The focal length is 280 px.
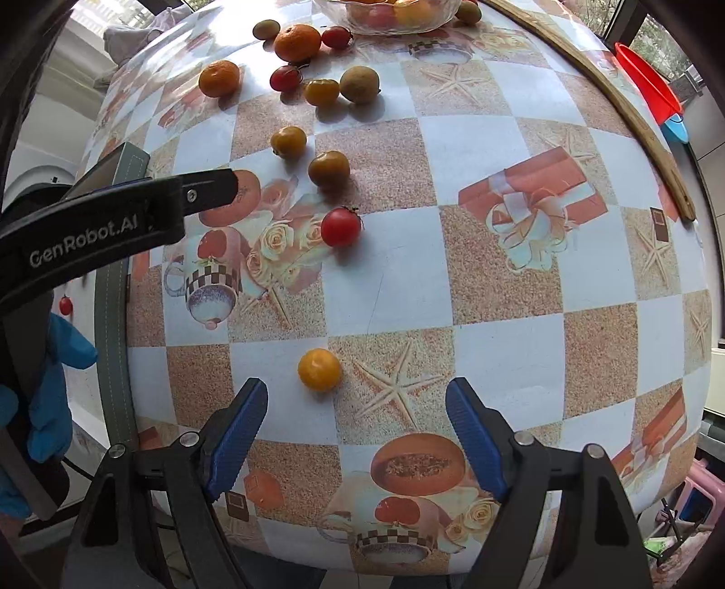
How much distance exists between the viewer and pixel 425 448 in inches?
5.23

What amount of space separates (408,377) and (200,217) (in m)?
0.171

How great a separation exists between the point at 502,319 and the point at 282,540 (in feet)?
0.670

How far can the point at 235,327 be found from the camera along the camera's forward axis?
158mm

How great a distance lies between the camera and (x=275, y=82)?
143 millimetres

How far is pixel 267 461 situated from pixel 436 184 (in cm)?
19.2

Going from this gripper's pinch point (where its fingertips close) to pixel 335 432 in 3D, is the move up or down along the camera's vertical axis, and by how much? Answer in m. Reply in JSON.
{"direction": "down", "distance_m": 0.032}

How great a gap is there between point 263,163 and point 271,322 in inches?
4.09

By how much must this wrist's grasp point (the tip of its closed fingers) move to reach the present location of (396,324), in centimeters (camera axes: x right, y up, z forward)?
(1.9, 2.9, 1.0)

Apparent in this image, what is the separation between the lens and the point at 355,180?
14.5 cm

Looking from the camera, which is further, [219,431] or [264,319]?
[264,319]

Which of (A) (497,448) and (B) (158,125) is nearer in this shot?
(A) (497,448)

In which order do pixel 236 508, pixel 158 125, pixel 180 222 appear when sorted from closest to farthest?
pixel 180 222
pixel 236 508
pixel 158 125

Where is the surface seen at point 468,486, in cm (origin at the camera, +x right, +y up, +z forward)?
(6.4, -10.0, 12.5)

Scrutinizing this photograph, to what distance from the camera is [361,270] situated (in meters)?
0.143

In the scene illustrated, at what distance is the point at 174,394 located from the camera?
0.170m

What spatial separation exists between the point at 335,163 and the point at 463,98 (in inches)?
3.94

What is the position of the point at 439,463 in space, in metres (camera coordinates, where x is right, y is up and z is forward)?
(0.046, -0.084, 0.131)

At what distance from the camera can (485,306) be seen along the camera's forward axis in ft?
0.426

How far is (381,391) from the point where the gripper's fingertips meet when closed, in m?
0.017

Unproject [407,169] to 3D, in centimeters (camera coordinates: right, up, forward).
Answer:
(2.9, 7.7, 13.9)

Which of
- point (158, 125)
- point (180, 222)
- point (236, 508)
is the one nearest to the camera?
point (180, 222)

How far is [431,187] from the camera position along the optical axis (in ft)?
0.446

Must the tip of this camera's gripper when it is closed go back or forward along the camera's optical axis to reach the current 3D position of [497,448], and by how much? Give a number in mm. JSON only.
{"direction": "back", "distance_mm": 62}

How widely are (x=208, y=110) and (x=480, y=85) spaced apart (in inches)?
8.65

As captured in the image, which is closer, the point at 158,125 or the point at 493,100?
the point at 493,100

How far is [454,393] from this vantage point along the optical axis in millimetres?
102
